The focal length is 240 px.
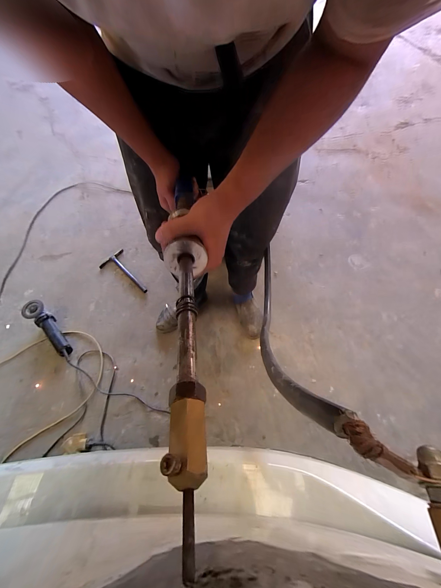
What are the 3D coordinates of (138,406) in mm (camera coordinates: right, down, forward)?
(-324, 446, 959)

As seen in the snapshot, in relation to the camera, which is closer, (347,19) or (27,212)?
(347,19)

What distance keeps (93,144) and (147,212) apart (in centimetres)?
167.9

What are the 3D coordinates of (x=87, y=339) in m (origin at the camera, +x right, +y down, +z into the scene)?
(-0.616, 0.210, 1.122)

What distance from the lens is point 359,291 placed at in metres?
1.04

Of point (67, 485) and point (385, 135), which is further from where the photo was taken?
point (385, 135)

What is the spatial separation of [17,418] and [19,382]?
0.14 metres

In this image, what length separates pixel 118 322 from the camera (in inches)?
44.34

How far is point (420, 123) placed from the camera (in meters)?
1.92

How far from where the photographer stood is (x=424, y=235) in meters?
1.34

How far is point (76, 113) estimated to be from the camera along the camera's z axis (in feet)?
6.39

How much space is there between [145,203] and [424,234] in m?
1.52

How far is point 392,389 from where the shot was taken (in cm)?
95.4

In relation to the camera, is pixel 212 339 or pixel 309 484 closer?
pixel 309 484

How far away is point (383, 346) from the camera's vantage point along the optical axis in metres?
0.98

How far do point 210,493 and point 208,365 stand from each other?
75.5 centimetres

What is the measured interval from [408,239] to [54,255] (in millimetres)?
1937

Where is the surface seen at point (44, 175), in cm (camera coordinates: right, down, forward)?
(-121.0, -81.7, 166.1)

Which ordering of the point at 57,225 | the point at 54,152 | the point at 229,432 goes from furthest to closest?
the point at 54,152 → the point at 57,225 → the point at 229,432

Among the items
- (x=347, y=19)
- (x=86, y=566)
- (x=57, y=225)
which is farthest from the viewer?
(x=57, y=225)

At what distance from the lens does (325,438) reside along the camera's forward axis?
2.990 feet

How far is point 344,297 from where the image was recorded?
1.07 metres

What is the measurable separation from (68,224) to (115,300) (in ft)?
2.13
